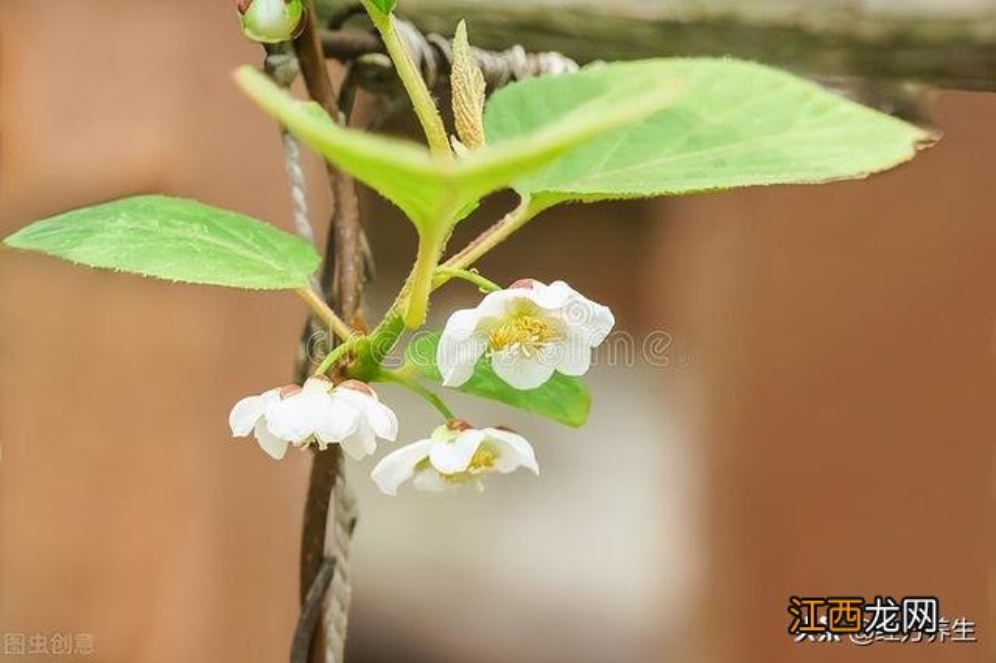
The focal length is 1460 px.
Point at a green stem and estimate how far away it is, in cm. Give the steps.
Location: (441, 277)
Endpoints: (350, 368), (542, 199)
Size in pixels = sqrt((542 - 350)^2 + (368 - 199)^2) = 256 px
Actual size ≈ 3.0 cm
Distance from the camera = focal length * actual size / size in pixels = 1460 * 3.0 / 256 = 17.1 cm
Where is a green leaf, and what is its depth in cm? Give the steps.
Location: (702, 133)
Endpoints: (487, 129), (929, 136)
Size in pixels = sqrt((929 - 487)^2 + (136 - 129)^2) = 442 px
Actual size ≈ 5.0 cm
Distance from the camera = focal length * actual size / size in pixels = 1460 * 5.0 / 442 = 16.5 cm
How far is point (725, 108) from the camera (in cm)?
16.6
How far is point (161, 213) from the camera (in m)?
0.18
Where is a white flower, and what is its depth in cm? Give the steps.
Location: (525, 335)
Endpoints: (436, 350), (613, 318)
Size in pixels = sqrt((613 - 436)^2 + (350 - 318)^2) = 180 px
Actual size ≈ 2.1 cm
Distance from the camera = focal length * actual size / size in pixels = 1460 * 2.1 / 180 = 17.0 cm
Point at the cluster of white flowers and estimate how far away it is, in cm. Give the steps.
Location: (456, 445)
Endpoints: (270, 455), (612, 324)
Size in pixels = sqrt((612 - 270)^2 + (455 - 324)^2) = 366 px
Actual size ≈ 4.2 cm
Distance from the camera = focal length * actual size / size in pixels = 1460 * 4.2 / 366 = 16.8 cm
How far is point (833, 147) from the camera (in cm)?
15.8
